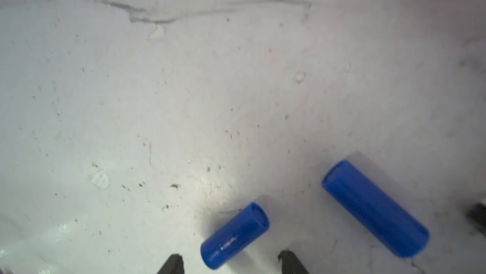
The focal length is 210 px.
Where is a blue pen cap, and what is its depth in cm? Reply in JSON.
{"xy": [248, 224], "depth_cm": 9.1}
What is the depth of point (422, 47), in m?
0.07
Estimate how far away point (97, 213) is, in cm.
13.9
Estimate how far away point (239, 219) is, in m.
0.09
